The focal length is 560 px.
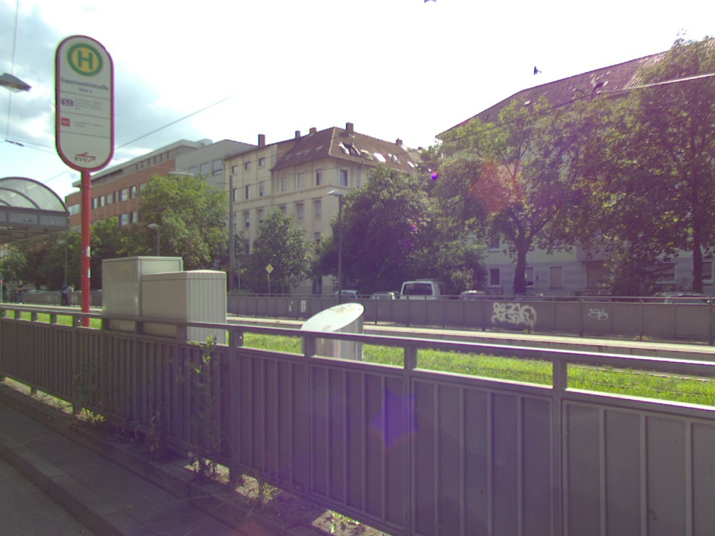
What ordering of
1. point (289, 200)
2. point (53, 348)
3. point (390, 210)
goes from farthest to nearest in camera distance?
point (289, 200)
point (390, 210)
point (53, 348)

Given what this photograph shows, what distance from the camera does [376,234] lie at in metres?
33.2

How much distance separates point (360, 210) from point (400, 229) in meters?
3.20

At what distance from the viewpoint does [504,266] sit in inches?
1731

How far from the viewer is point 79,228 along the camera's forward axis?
586cm

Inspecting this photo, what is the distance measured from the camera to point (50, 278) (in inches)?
3001

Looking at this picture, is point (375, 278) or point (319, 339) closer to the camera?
point (319, 339)

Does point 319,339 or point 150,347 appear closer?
point 150,347

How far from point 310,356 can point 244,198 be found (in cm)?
6171

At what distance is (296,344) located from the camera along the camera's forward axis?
1487 centimetres

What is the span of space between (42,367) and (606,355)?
30.6 feet

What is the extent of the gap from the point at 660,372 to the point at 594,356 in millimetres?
1474

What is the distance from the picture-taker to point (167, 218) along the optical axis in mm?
48371

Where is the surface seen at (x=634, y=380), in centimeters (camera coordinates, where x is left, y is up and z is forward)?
(-438, -173, 856)

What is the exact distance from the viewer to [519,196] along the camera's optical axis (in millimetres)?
28137

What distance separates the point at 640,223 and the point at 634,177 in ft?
6.11

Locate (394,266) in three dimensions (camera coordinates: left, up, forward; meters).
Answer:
(-2.44, 0.13, 35.83)

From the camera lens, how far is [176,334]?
3.87 m

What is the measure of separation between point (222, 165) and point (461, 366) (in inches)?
2728

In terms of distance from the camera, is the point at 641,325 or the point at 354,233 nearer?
the point at 641,325

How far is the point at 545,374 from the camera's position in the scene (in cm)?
915

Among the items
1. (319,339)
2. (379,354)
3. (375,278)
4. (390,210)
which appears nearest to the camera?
(379,354)

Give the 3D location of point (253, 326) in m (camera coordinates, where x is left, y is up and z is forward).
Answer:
(0.59, -0.33, 3.22)
